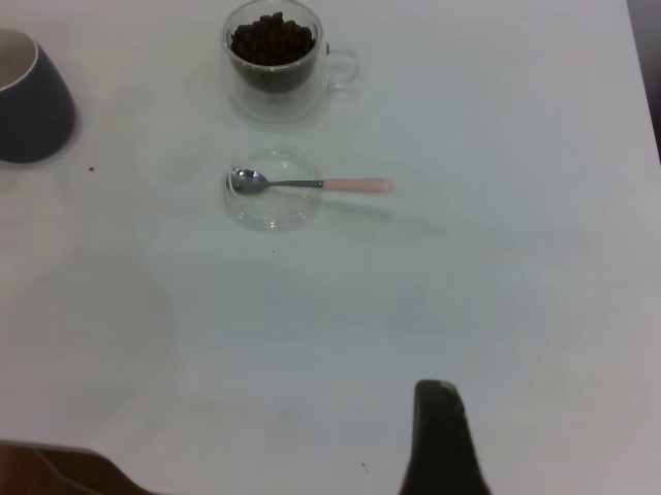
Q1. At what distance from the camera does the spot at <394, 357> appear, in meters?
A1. 0.483 meters

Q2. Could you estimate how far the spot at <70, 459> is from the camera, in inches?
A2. 17.6 inches

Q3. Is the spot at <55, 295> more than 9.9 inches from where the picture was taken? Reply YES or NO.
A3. YES

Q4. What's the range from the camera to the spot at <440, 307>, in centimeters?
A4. 50.4 centimeters

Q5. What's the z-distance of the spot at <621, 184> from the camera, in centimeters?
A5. 56.2 centimeters

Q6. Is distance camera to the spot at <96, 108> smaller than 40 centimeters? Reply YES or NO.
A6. NO

